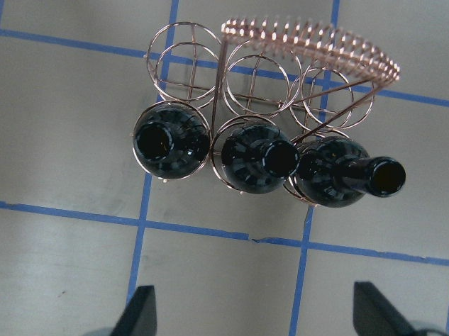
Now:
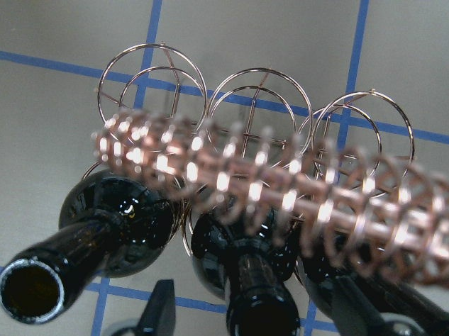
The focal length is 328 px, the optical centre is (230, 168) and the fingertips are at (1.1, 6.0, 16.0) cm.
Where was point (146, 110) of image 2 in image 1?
[170, 80]
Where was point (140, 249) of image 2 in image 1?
[187, 157]
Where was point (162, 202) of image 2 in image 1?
[202, 126]
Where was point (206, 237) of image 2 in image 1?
[232, 149]
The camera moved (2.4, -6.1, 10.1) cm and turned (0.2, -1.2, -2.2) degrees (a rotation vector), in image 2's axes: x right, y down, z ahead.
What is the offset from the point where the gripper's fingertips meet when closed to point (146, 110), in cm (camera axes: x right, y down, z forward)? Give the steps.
Same point in image 1: (170, 80)
Lens distortion: small
Without the rotation = (170, 80) rotated by (-0.2, 1.2, 2.2) degrees = (181, 79)
Shift in x = 181 - 146 = 35 px
Pixels from centre = 181 - 230 = -49 px
Depth = (focal length × move right - pixels from centre × move ahead) / shift = (328 × 2.4 - (-49) × 10.1) / 35 = (787.2 - (-494.9)) / 35 = 1282.1 / 35 = 36.6 cm
Right of the camera = (x - centre x) × depth / focal length = (146 - 230) × 36.6 / 328 = -9.4 cm
Down from the camera = (y - centre y) × depth / focal length = (110 - 168) × 36.6 / 328 = -6.5 cm
Offset = (right, down, depth) - fingertips = (-9.4, -6.5, 36.6) - (1.1, 6.0, 16.0) = (-10.5, -12.5, 20.6) cm
Between the fingers? no
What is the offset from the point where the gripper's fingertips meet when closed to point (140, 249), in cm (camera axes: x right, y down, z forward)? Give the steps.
Same point in image 1: (187, 157)
Lens distortion: small
Without the rotation = (187, 157) rotated by (-0.2, 1.2, 2.2) degrees = (194, 157)
Shift in y = 157 - 249 = -92 px
Pixels from centre = 157 - 168 = -11 px
Depth = (focal length × move down - pixels from centre × move ahead) / shift = (328 × (-6.1) - (-11) × 10.1) / (-92) = (-2000.8 - (-111.1)) / (-92) = -1889.7 / (-92) = 20.5 cm
Right of the camera = (x - centre x) × depth / focal length = (140 - 230) × 20.5 / 328 = -5.6 cm
Down from the camera = (y - centre y) × depth / focal length = (249 - 168) × 20.5 / 328 = 5.1 cm
Offset = (right, down, depth) - fingertips = (-5.6, 5.1, 20.5) - (1.1, 6.0, 16.0) = (-6.7, -0.9, 4.5) cm
Between the fingers? no
